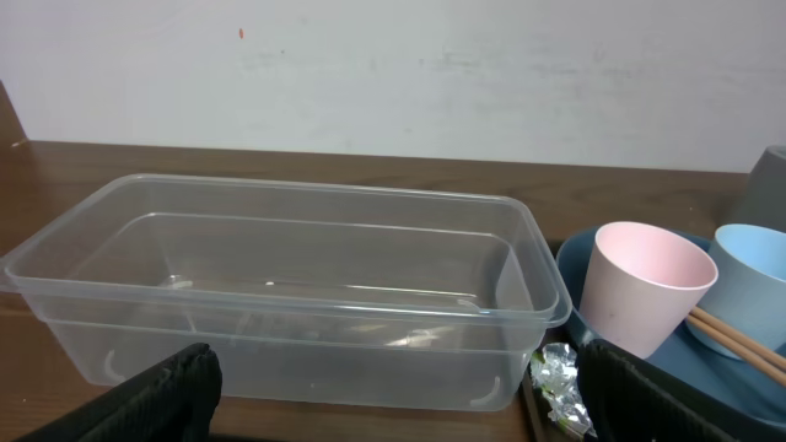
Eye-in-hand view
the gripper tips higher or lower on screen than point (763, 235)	lower
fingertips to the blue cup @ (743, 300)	30.0 centimeters
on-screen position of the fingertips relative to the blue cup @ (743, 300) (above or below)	below
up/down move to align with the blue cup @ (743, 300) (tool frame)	down by 9.6 centimeters
